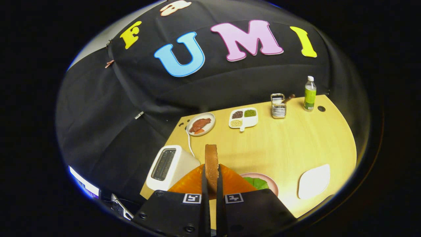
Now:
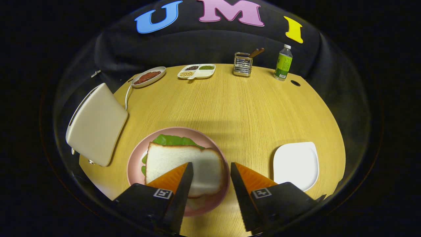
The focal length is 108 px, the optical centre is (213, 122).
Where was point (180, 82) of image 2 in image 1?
[233, 132]
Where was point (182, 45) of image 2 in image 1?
[219, 90]
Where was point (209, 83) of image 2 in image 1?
[257, 131]
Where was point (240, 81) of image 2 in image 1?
[279, 123]
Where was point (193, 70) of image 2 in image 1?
[240, 119]
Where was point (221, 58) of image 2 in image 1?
[256, 97]
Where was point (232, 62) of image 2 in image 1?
[267, 100]
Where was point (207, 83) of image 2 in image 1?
[255, 132]
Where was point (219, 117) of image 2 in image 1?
[270, 161]
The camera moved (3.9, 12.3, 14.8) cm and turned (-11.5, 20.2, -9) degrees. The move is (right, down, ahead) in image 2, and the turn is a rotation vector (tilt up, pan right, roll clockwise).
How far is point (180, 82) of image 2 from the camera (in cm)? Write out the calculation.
In image 1: (233, 132)
Lens distortion: too large to triangulate
Depth: about 38.3 cm
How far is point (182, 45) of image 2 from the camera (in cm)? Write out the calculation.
In image 1: (219, 90)
Lens distortion: too large to triangulate
Depth: about 43.0 cm
